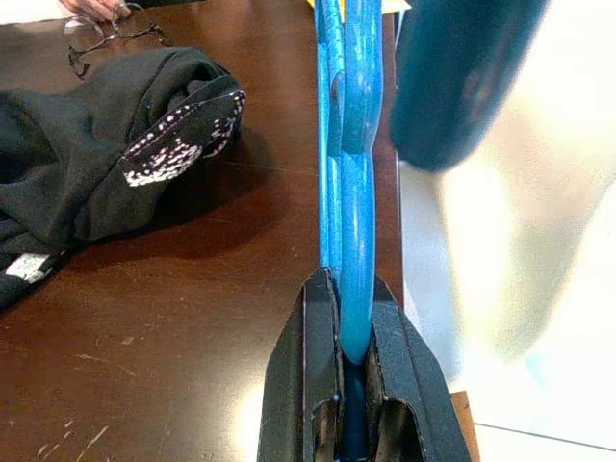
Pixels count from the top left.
The surface at (105,329) and the surface at (432,415): which of them is farther from the lens?
Answer:
The surface at (105,329).
From this vantage point, how far off is the surface at (382,288)? No need to be exact.
Answer:
87 mm.
What is the distance between the surface at (432,415) and the surface at (242,249), measured point to point? No need to be exact.
Answer:
187 mm.
Say the depth of the surface at (395,269). No need to be exact.
Answer:
216 mm.
For the log: distance between the surface at (395,269) and the surface at (237,352)? No need to be exact.
Answer:
95 mm.
